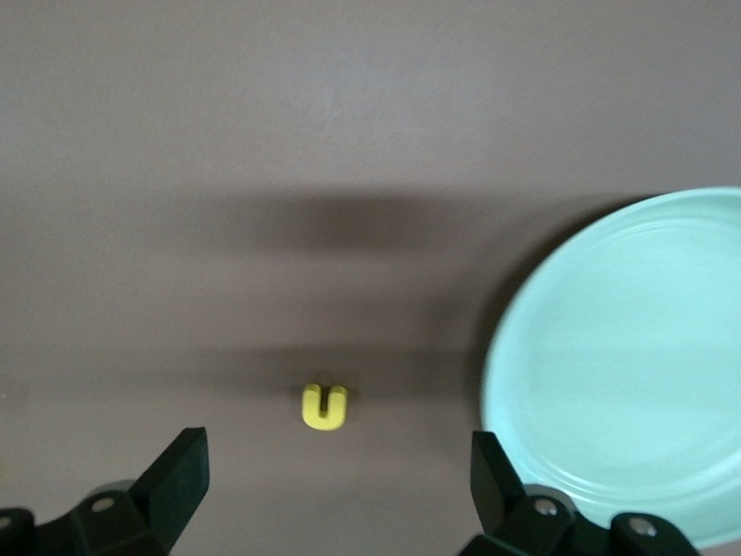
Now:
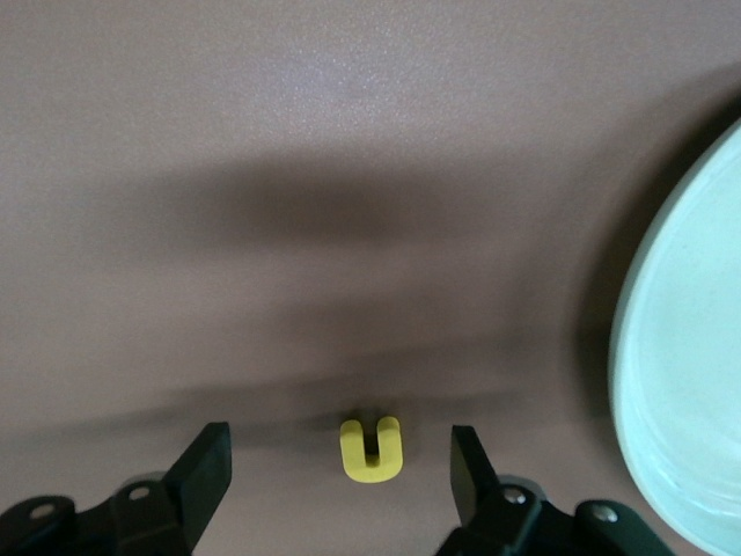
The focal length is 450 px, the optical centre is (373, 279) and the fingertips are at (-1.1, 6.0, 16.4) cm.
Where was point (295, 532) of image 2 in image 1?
[260, 457]
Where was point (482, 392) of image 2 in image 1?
[406, 375]
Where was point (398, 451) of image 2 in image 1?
[343, 410]
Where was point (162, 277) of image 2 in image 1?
[208, 264]
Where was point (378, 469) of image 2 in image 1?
[326, 420]
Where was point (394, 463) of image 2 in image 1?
[338, 418]
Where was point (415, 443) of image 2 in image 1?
[355, 406]
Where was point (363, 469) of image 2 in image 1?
[316, 418]
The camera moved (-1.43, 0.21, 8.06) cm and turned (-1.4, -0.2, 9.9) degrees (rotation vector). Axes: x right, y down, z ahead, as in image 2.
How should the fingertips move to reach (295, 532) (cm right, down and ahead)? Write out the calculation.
Same point in image 1: (260, 457)
Lens distortion: small
Corrected for the turn = (260, 457) rotated by (1.4, 0.2, -9.9) degrees = (294, 461)
Parallax in y = 461 − 532 = -71 px
Pixels from centre = 461 − 279 = 182 px
Depth = (focal length × move down − pixels from centre × move ahead) ÷ parallax = (450 × 0.21 − 182 × 8.06) ÷ (-71) = (94.5 − 1466.92) ÷ (-71) = -1372.42 ÷ (-71) = 19.3 cm
Right of the camera = (x − centre x) × depth ÷ focal length = (295 − 373) × 19.3 ÷ 450 = -3.3 cm
Down from the camera = (y − centre y) × depth ÷ focal length = (532 − 279) × 19.3 ÷ 450 = 10.9 cm
From the fingertips = (right, down, depth) − fingertips = (-3.3, 10.9, 19.3) − (-1.1, 6.0, 16.4) = (-2.2, 4.9, 2.9) cm
Between the fingers? no
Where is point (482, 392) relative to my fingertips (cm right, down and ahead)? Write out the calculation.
Same point in image 1: (406, 375)
Lens distortion: small
Corrected for the turn = (406, 375) rotated by (1.4, 0.2, -9.9) degrees = (422, 356)
Parallax in x = 422 − 482 = -60 px
Pixels from centre = 422 − 373 = 49 px
Depth = (focal length × move right − pixels from centre × move ahead) ÷ parallax = (450 × (-1.43) − 49 × 8.06) ÷ (-60) = (-643.5 − 394.94) ÷ (-60) = -1038.44 ÷ (-60) = 17.3 cm
Right of the camera = (x − centre x) × depth ÷ focal length = (482 − 373) × 17.3 ÷ 450 = 4.2 cm
Down from the camera = (y − centre y) × depth ÷ focal length = (392 − 279) × 17.3 ÷ 450 = 4.3 cm
From the fingertips = (right, down, depth) − fingertips = (4.2, 4.3, 17.3) − (-1.1, 6.0, 16.4) = (5.3, -1.7, 0.9) cm
Between the fingers? no
